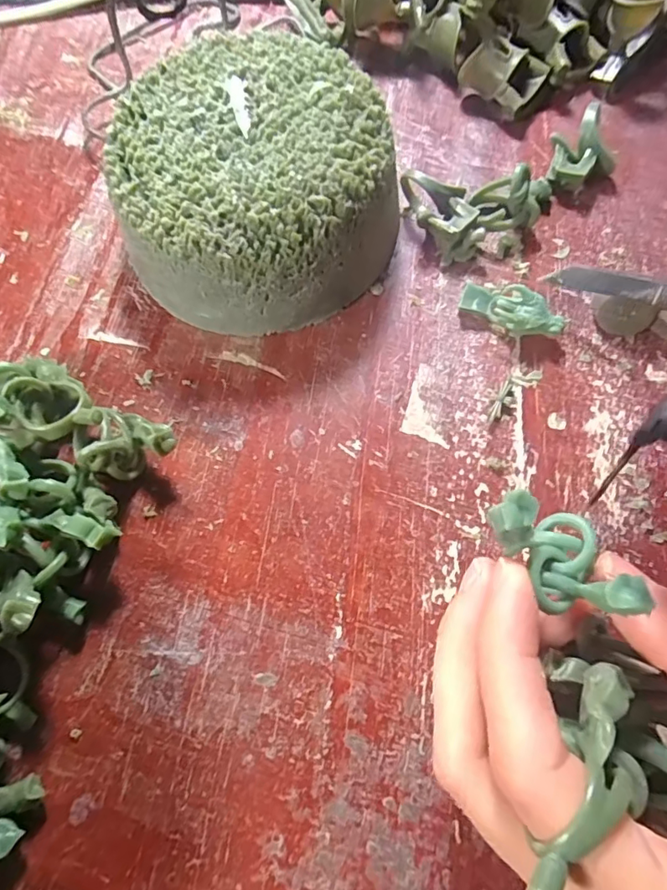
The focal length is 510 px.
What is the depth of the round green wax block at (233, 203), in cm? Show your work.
Edges: (256, 30), (254, 336)
Physical size ≈ 11.7 cm
Size in pixels = √((256 − 254)² + (336 − 30)²) = 306 px
Depth = focal length × physical size ÷ size in pixels = 510 × 11.7 ÷ 306 = 19.5 cm
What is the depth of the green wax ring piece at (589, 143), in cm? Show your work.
Edges: (598, 101), (556, 190)
Physical size ≈ 4.1 cm
Size in pixels = √((598 − 556)² + (190 − 101)²) = 98 px
Depth = focal length × physical size ÷ size in pixels = 510 × 4.1 ÷ 98 = 21.3 cm
